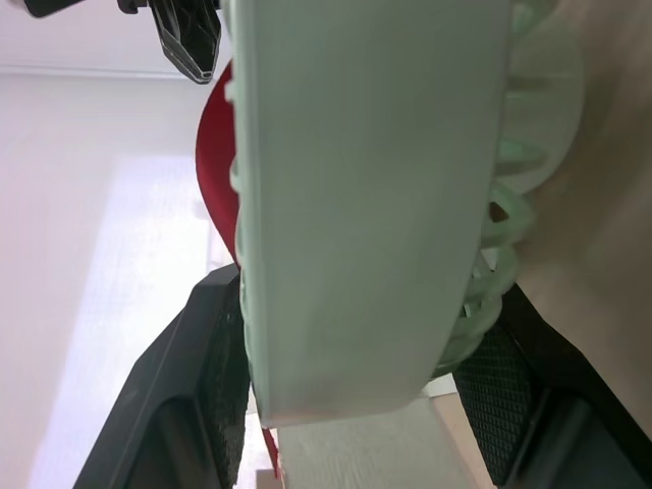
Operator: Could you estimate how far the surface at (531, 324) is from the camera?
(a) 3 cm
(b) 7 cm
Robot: (b) 7 cm
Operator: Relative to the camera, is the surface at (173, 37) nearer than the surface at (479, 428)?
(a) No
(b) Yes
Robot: (a) No
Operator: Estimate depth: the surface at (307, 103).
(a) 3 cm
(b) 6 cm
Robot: (b) 6 cm
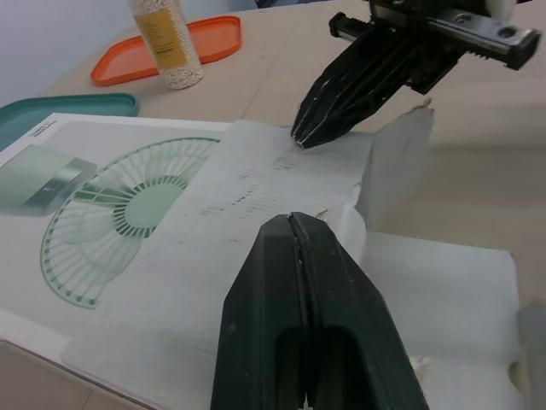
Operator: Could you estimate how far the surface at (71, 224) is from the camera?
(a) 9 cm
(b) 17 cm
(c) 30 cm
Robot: (b) 17 cm
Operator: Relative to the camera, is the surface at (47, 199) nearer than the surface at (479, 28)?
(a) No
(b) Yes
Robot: (a) No
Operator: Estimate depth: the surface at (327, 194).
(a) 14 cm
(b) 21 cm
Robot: (a) 14 cm
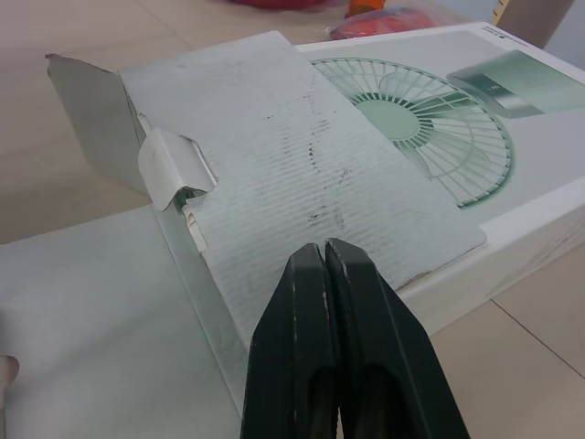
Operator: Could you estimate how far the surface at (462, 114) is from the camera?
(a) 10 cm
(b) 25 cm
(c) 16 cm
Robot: (c) 16 cm
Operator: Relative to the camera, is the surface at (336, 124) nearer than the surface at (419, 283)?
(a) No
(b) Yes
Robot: (a) No
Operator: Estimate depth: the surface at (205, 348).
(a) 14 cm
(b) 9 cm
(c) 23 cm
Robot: (a) 14 cm
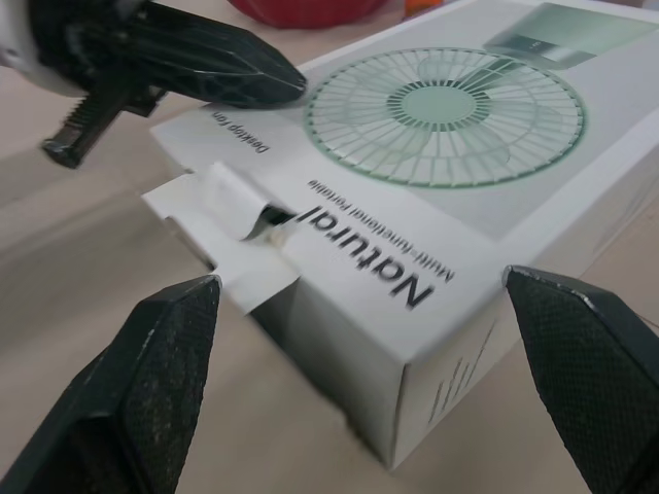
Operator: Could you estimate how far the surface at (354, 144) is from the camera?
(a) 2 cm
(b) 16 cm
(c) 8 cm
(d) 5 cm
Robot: (b) 16 cm
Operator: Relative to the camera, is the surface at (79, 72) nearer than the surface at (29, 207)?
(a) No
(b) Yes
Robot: (b) Yes
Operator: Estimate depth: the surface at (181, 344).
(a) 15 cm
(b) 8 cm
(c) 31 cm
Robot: (b) 8 cm
